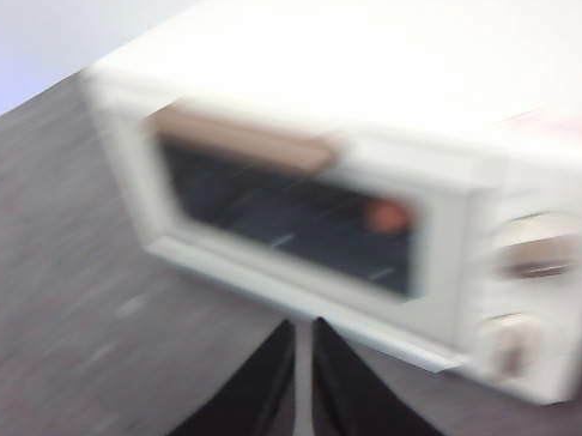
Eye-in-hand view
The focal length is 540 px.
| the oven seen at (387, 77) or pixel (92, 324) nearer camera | the oven seen at (387, 77) |
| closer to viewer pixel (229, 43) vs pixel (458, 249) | pixel (458, 249) |
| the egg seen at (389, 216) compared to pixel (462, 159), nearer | pixel (462, 159) |
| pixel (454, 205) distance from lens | 288 millimetres |
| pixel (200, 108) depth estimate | 348 millimetres |
